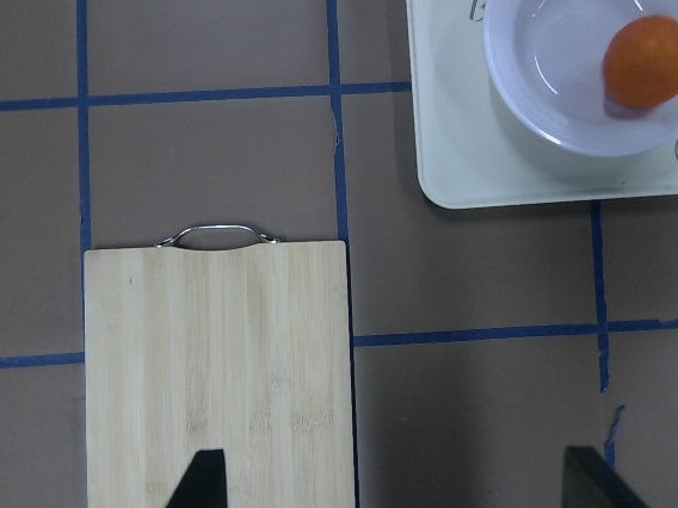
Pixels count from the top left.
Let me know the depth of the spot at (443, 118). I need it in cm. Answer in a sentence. The distance from the camera to the spot at (443, 118) is 52.5 cm.
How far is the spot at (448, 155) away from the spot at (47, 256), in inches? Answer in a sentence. The straight-line distance between the spot at (448, 155) and the spot at (47, 256) is 15.3 in.
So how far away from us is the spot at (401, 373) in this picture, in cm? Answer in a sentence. From where the picture was taken, the spot at (401, 373) is about 51.5 cm away.
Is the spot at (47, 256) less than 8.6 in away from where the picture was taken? No.
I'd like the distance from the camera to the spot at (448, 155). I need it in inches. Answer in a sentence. From the lens, the spot at (448, 155) is about 20.6 in away.
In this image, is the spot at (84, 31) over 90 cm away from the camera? No.
